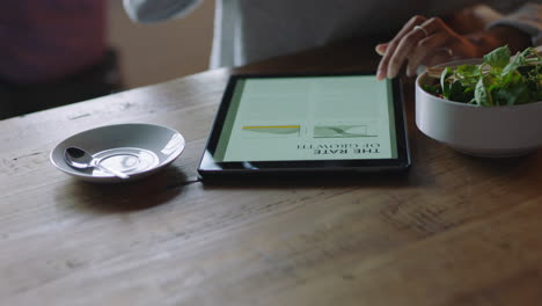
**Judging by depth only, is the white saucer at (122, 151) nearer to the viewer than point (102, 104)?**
yep

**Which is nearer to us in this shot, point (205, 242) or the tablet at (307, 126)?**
point (205, 242)

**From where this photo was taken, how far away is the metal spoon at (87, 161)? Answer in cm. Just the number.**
86

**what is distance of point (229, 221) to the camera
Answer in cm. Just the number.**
78

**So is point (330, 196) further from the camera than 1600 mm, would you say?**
nope

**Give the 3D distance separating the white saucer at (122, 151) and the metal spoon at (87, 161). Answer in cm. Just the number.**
4

